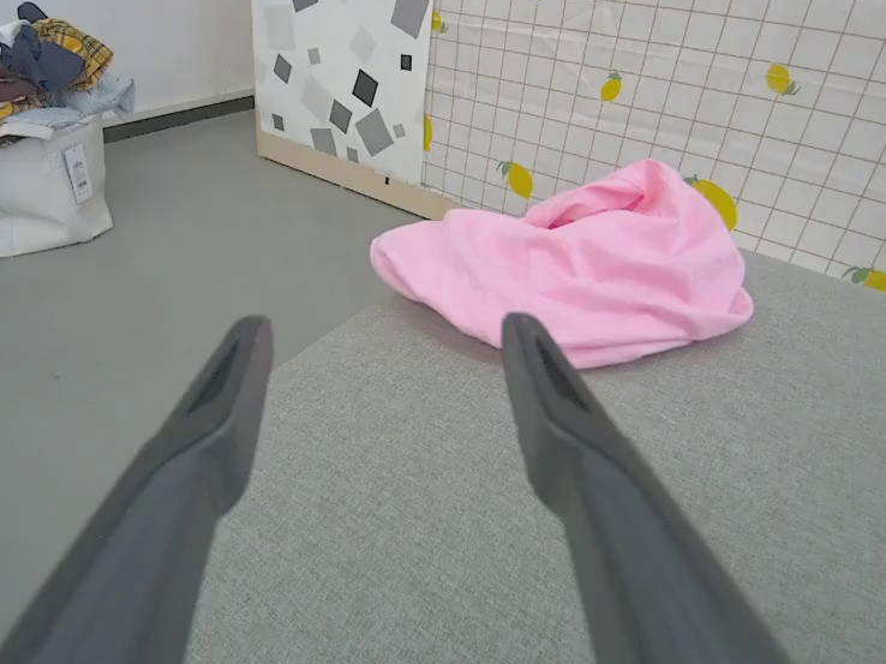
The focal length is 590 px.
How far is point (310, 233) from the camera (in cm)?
132.6
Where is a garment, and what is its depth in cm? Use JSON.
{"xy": [569, 265], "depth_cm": 36.1}
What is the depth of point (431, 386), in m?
0.346
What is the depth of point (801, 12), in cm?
77.7
